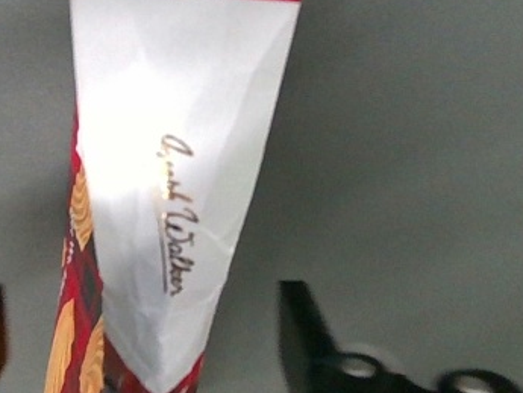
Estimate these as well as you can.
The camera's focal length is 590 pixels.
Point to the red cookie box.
(176, 149)
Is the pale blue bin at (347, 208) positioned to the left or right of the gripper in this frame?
not in view
